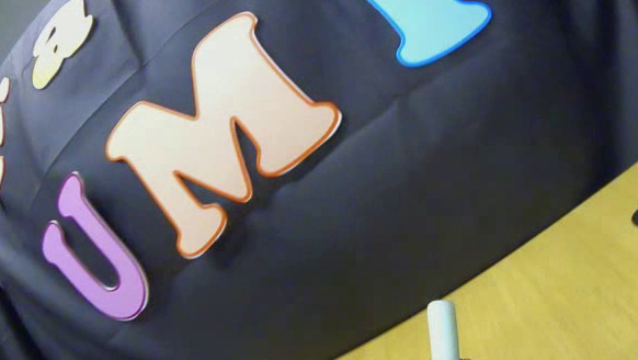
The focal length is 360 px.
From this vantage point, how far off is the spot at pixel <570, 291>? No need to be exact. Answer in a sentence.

The spot at pixel <570, 291> is at a depth of 12 inches.

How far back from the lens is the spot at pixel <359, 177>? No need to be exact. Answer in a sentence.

The range from the camera to the spot at pixel <359, 177> is 20 inches.

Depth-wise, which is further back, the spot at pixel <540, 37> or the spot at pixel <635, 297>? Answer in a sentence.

Of the spot at pixel <540, 37> and the spot at pixel <635, 297>, the one with the larger depth is the spot at pixel <540, 37>.

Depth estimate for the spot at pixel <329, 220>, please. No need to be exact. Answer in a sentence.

The spot at pixel <329, 220> lies at roughly 21 inches from the camera.

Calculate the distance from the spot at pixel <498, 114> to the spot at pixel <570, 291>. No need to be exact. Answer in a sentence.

The Euclidean distance from the spot at pixel <498, 114> to the spot at pixel <570, 291> measures 12 inches.

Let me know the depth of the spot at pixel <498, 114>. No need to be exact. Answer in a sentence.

Seen from the camera, the spot at pixel <498, 114> lies at a depth of 18 inches.

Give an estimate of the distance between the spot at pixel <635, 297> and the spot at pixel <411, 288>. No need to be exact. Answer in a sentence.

The direct distance between the spot at pixel <635, 297> and the spot at pixel <411, 288> works out to 14 inches.

